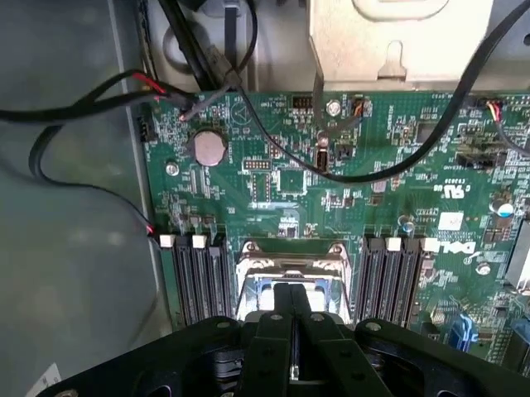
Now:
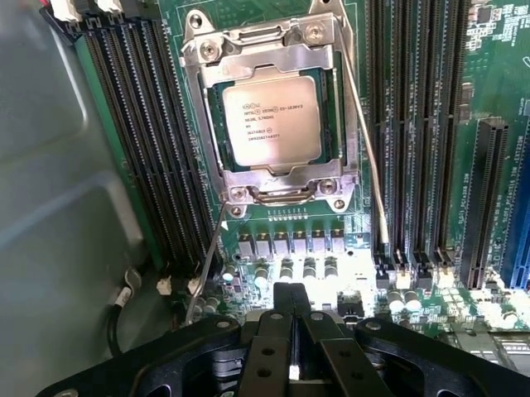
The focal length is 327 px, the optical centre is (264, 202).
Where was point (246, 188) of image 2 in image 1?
hidden
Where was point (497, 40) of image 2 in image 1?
[435, 285]
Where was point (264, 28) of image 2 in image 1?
[296, 262]
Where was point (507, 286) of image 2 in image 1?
out of view
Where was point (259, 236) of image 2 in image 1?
hidden
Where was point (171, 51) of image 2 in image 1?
[229, 258]
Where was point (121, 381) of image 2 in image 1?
on the gripper
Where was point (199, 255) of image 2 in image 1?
hidden
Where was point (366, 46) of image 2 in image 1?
[358, 278]
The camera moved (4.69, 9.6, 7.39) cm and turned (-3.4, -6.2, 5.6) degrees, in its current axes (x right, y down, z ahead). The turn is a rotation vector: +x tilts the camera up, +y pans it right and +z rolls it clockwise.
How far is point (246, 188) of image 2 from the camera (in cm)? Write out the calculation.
Match in image 1: hidden, so can't triangulate
Depth by eye ≈ 17.0 cm
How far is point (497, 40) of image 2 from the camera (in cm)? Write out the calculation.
Match in image 1: (435, 285)
Lens distortion: small
Without the rotation = (435, 285) rotated by (3.4, 6.2, -5.6) degrees = (487, 250)
Shift in y = 250 − 40 = 210 px
Pixels from centre = 250 − 202 = 48 px
Depth = (focal length × move down − pixels from centre × move ahead) / shift = (327 × 9.6 − 48 × 7.39) / 210 = (3139.2 − 354.72) / 210 = 2784.48 / 210 = 13.3 cm
